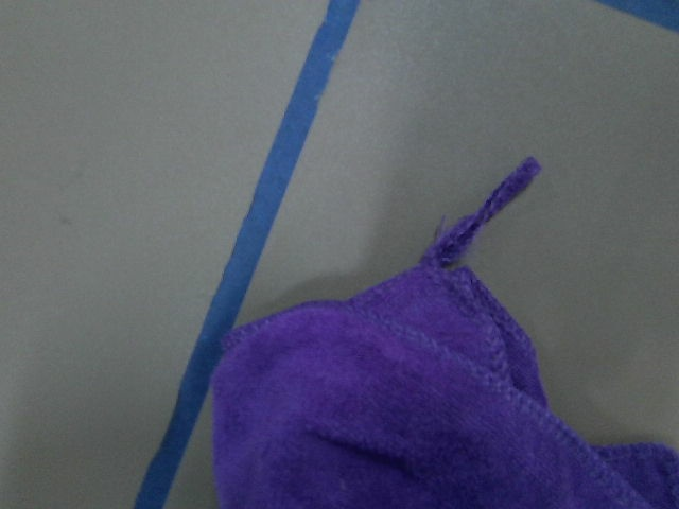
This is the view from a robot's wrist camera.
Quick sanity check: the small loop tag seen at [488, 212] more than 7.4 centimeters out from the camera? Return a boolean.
True

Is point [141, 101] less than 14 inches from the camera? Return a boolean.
True

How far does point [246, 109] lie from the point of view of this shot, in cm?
16.8 centimeters.

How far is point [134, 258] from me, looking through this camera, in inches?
Approximately 6.7 inches.

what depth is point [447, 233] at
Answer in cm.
It's 16.6 centimeters away.

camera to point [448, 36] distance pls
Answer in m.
About 0.166 meters from the camera.

